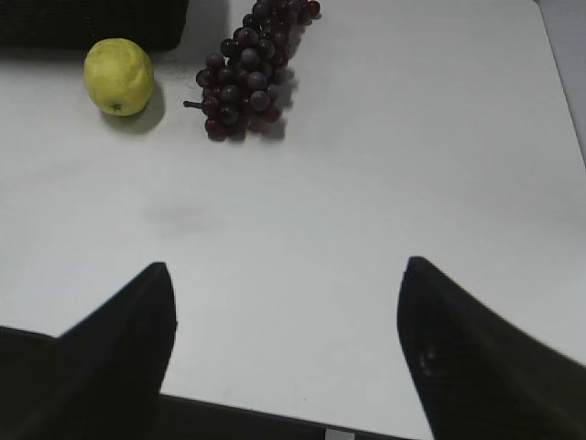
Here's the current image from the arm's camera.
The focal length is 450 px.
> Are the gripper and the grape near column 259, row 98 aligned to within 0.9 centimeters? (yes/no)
No
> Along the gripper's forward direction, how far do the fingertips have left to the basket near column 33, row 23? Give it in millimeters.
Estimated 347 millimeters.
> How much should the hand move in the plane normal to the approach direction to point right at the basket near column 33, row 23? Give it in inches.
Shift 8.9 inches to the left and 2.0 inches up.
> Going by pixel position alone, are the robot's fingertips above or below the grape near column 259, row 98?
The robot's fingertips appear below the grape near column 259, row 98 in the picture.
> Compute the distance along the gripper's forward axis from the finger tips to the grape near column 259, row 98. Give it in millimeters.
About 274 millimeters, forward only.
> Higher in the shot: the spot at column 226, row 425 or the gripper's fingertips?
In the shot, the gripper's fingertips appear higher than the spot at column 226, row 425.
